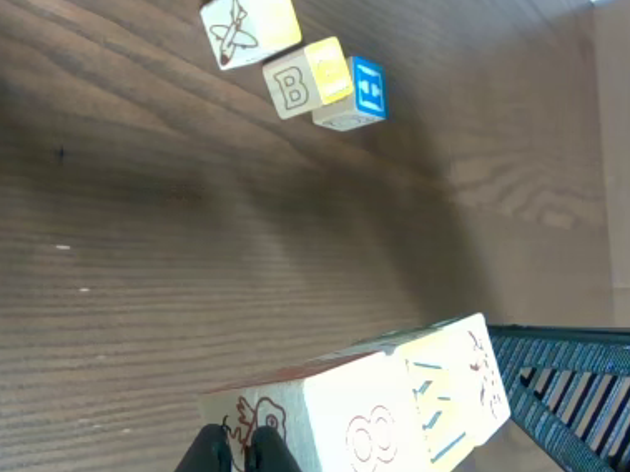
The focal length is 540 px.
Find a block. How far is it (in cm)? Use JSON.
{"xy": [248, 19], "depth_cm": 23.7}
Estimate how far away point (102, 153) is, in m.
0.213
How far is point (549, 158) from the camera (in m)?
0.589
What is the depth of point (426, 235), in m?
0.387
